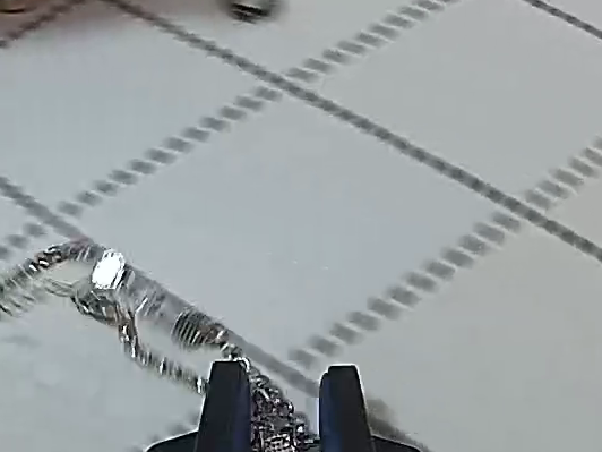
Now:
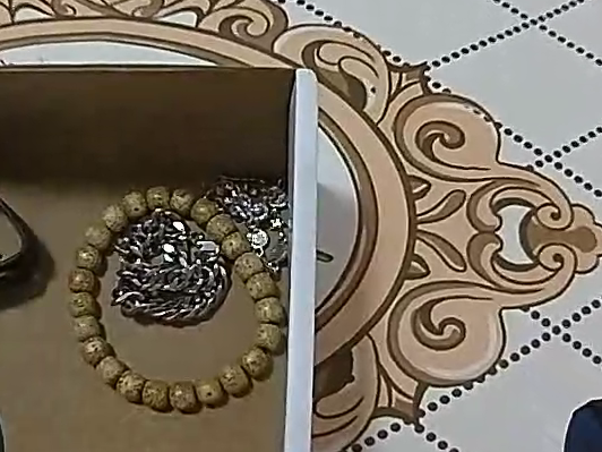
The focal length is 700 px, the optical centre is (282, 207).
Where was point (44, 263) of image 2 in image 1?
out of view
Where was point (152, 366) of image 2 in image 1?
out of view
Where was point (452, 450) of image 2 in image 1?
out of view
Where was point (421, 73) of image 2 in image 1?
out of view
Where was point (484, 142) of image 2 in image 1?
out of view
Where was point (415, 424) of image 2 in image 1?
out of view
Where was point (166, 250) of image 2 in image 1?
out of view
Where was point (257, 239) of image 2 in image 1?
out of view
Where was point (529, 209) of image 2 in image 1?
out of view
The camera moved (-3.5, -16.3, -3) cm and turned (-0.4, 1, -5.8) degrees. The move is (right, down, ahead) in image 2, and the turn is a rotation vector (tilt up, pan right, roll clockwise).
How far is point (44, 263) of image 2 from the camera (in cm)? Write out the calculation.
In image 1: out of view, so can't triangulate
Estimated depth ≈ 24.1 cm
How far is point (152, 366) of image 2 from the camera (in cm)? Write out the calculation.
In image 1: out of view, so can't triangulate
Estimated depth ≈ 22.7 cm
